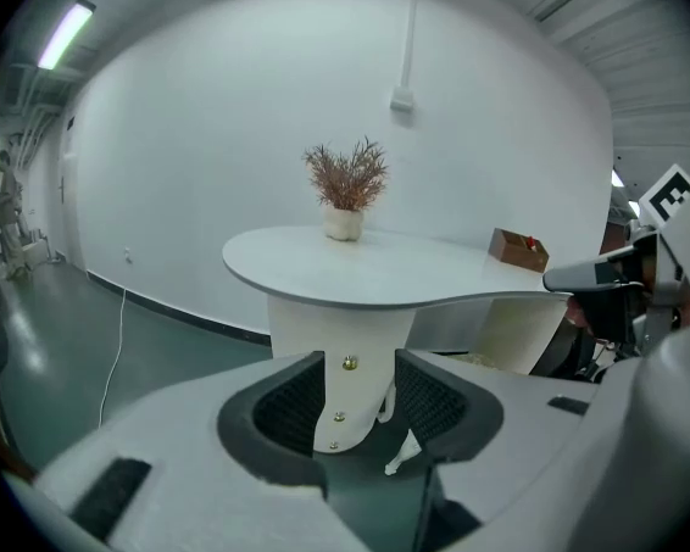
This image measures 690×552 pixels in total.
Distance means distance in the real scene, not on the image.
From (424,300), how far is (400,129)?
769 mm

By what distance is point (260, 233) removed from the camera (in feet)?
1.542

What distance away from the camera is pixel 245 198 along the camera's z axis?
2.507 ft

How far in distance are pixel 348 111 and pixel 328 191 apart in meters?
0.505

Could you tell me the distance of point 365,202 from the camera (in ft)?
1.534

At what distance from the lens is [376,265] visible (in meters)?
0.336

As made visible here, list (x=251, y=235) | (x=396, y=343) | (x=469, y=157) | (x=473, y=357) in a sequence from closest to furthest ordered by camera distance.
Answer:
(x=396, y=343) → (x=251, y=235) → (x=473, y=357) → (x=469, y=157)

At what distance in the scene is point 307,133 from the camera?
646 millimetres

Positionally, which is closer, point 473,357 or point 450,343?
point 473,357

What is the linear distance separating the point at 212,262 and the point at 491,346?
53.89 inches

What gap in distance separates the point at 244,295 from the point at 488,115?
5.132 feet

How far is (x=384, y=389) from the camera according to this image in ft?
1.440

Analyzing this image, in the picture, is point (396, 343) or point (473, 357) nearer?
point (396, 343)

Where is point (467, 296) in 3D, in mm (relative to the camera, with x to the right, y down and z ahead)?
(191, 36, 253)

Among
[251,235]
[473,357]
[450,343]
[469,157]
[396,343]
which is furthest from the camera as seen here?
[450,343]

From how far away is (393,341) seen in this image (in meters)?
0.359

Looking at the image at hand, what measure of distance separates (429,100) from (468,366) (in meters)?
0.984

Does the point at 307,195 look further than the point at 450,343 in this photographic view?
No

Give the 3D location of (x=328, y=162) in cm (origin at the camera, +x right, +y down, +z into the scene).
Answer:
(-4.5, -28.4, 41.1)

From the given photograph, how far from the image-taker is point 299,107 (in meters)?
0.601

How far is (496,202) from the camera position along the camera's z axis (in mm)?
691

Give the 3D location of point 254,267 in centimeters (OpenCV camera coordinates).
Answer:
(-13.4, -1.1, 25.8)

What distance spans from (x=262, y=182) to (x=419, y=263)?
2.479 ft
